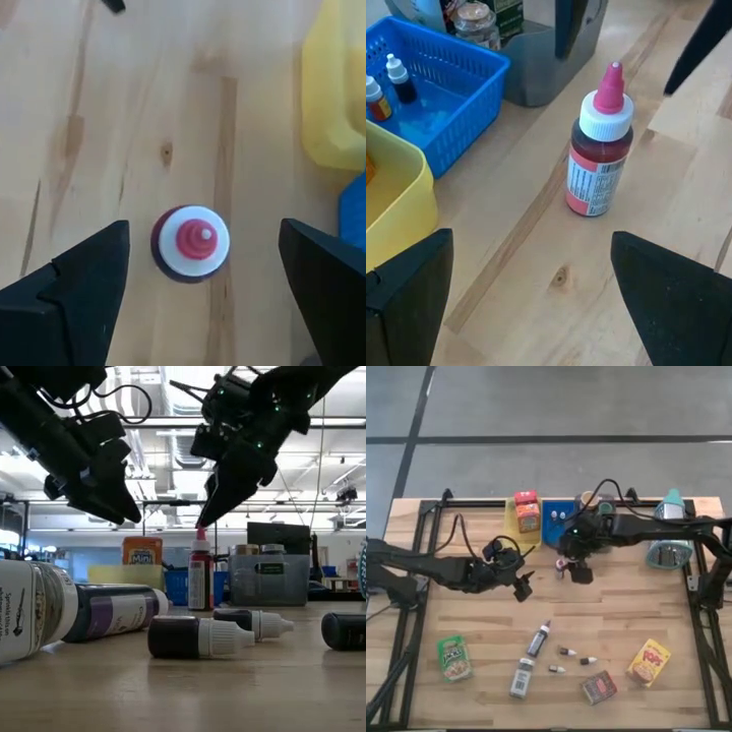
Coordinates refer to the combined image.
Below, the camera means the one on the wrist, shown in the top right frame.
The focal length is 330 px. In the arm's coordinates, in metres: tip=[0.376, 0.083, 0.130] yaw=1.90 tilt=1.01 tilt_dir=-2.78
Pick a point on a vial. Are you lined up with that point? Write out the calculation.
Vial: at (599, 153)
Where the gripper would land if it went straight down: (530, 335)
Gap right in the picture ≈ 0.042 m
Gap up in the picture ≈ 0.076 m
Picture right, in the arm's axes = (cos(yaw), sin(yaw)) = (cos(1.90), sin(1.90)) = (-0.323, 0.946)
Picture up, in the arm's axes = (-sin(yaw), cos(yaw)) = (-0.946, -0.323)
Move = gap right × picture right + gap up × picture up = 0.042 × (-0.323, 0.946) + 0.076 × (-0.946, -0.323) = (-0.085, 0.015) m
Target = tip + move = (0.376, 0.083) + (-0.085, 0.015) = (0.291, 0.098) m
Distance to move = √((-0.085)² + 0.015²) = 0.086 m
Lined up (within 0.02 m)? 0.086 ≥ 0.02, so no
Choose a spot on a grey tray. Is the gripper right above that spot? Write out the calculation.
Grey tray: at (541, 61)
Where the gripper would land if it went straight down: (530, 335)
Gap right in the picture ≈ 0.018 m
Gap up in the picture ≈ 0.189 m
Picture right, in the arm's axes = (cos(yaw), sin(yaw)) = (cos(1.90), sin(1.90)) = (-0.323, 0.946)
Picture up, in the arm's axes = (-sin(yaw), cos(yaw)) = (-0.946, -0.323)
Move = gap right × picture right + gap up × picture up = 0.018 × (-0.323, 0.946) + 0.189 × (-0.946, -0.323) = (-0.185, -0.044) m
Target = tip + move = (0.376, 0.083) + (-0.185, -0.044) = (0.191, 0.039) m
Distance to move = √((-0.185)² + (-0.044)²) = 0.190 m
Lined up (within 0.02 m)? 0.190 ≥ 0.02, so no
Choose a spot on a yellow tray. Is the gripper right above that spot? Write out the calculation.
Yellow tray: at (384, 218)
Where the gripper would land if it went straight down: (530, 335)
Gap right in the picture ≈ -0.082 m
Gap up in the picture ≈ 0.049 m
Picture right, in the arm's axes = (cos(yaw), sin(yaw)) = (cos(1.90), sin(1.90)) = (-0.323, 0.946)
Picture up, in the arm's axes = (-sin(yaw), cos(yaw)) = (-0.946, -0.323)
Move = gap right × picture right + gap up × picture up = -0.082 × (-0.323, 0.946) + 0.049 × (-0.946, -0.323) = (-0.020, -0.093) m
Target = tip + move = (0.376, 0.083) + (-0.020, -0.093) = (0.356, -0.010) m
Distance to move = √((-0.020)² + (-0.093)²) = 0.095 m
Lined up (within 0.02 m)? 0.095 ≥ 0.02, so no
